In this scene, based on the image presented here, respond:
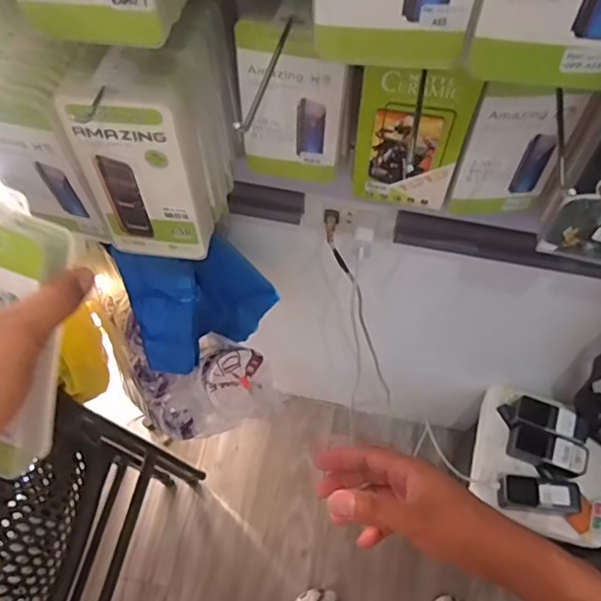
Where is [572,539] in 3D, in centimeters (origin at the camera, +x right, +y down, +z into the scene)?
(48.7, 42.9, 100.5)

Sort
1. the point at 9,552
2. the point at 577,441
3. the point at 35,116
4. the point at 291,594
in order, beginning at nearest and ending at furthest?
the point at 35,116 < the point at 9,552 < the point at 577,441 < the point at 291,594

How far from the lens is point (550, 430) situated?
1.041 m

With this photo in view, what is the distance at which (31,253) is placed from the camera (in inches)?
12.25

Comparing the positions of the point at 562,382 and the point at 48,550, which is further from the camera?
the point at 562,382

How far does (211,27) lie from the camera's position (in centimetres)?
43.1

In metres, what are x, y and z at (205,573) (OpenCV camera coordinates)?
(-0.215, 0.619, 1.270)

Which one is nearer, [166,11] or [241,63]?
[166,11]

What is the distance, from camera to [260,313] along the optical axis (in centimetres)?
83.7

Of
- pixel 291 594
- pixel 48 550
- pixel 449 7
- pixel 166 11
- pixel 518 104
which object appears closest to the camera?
pixel 449 7

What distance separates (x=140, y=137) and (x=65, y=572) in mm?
815

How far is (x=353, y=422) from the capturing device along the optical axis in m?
1.390

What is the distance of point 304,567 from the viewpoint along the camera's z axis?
4.161ft

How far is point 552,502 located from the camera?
0.980 metres

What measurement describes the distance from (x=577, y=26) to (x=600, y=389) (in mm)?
975

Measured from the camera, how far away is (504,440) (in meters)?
1.065

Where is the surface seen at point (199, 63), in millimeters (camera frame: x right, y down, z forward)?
(-76, -178, 423)

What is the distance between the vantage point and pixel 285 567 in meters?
1.265

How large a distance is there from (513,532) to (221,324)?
485 millimetres

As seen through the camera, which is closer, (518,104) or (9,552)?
(518,104)

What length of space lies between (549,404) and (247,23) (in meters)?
0.927

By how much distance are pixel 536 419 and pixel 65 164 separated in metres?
0.935

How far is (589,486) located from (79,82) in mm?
1065
